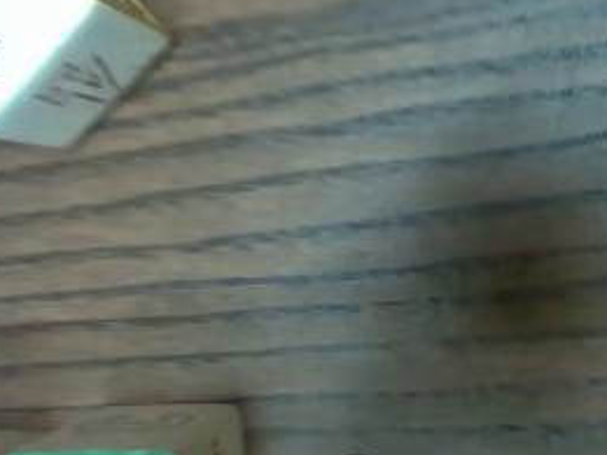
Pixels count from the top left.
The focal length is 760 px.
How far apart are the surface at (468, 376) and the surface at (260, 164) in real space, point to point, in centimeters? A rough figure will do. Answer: 6 centimeters
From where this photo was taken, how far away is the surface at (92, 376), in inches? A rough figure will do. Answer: 6 inches
